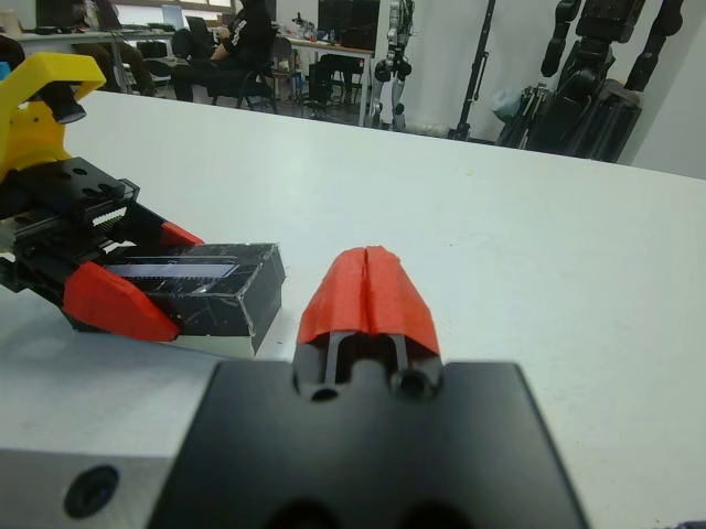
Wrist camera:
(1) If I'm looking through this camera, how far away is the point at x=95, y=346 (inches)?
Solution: 6.1 in
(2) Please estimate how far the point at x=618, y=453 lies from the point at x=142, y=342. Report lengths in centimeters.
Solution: 22.2 cm
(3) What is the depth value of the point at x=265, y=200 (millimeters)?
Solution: 285 mm
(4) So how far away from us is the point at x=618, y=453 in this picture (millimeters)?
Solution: 140 mm
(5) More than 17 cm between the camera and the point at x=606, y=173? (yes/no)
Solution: yes
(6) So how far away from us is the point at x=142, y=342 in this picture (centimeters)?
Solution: 15.9 cm
